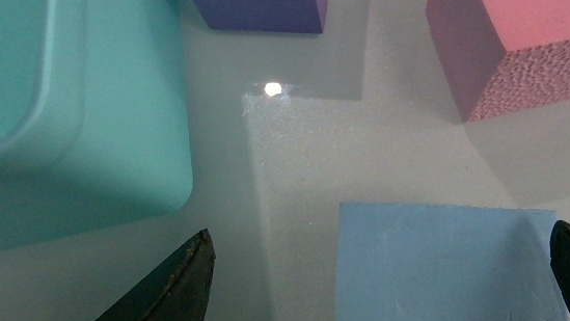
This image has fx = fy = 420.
As the gripper's camera sees it, which way, up or down, to aim at the blue block seen at (449, 296)? Tell me briefly.
=> In the picture, down.
As the gripper's camera sees it, which way, up or down, to aim at the teal bin seen at (96, 156)? Tell me briefly.
=> In the picture, up.
For alignment with the blue block seen at (449, 296), is a rightward move of the end effector required? Yes or no?
=> yes
In the approach direction, what's the distance between the fingertips and the teal bin seen at (96, 156)? Tell me briefly.
=> The teal bin seen at (96, 156) is 0.012 metres ahead.
